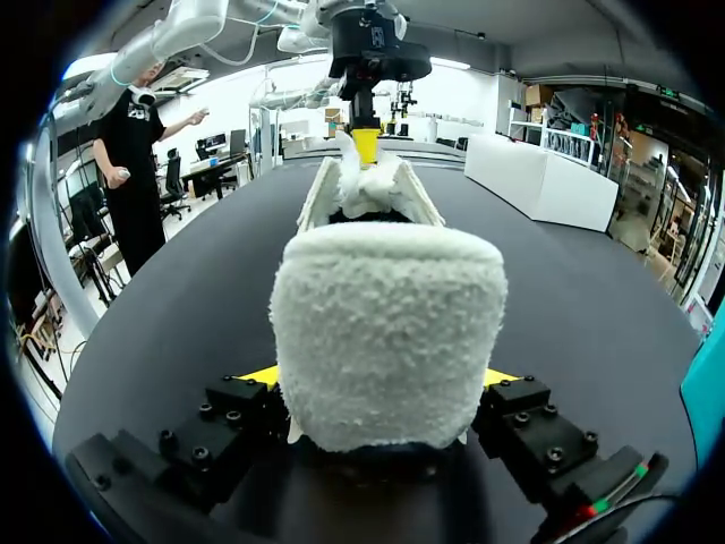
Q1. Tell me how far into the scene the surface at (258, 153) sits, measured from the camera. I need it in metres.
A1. 1.67 m

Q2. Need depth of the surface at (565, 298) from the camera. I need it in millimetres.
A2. 201 mm

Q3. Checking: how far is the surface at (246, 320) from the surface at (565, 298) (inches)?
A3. 12 in

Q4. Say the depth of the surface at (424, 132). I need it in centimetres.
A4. 333 cm

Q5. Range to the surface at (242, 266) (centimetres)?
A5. 23 cm

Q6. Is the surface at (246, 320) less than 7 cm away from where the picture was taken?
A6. no

